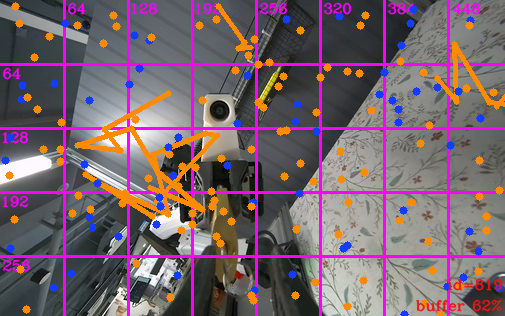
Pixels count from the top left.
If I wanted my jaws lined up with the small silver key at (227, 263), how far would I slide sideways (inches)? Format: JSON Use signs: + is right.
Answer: {"right_in": -0.4}
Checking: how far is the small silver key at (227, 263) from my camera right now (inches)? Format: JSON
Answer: {"result_in": 4.4}
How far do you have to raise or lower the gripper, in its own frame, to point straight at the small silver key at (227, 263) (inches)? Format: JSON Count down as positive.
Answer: {"down_in": 0.8}
